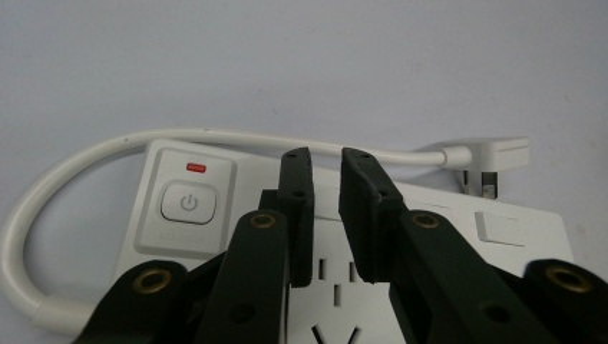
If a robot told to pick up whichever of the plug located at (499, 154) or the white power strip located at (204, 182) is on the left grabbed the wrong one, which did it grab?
the plug

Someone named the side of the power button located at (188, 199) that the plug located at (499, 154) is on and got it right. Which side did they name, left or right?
right

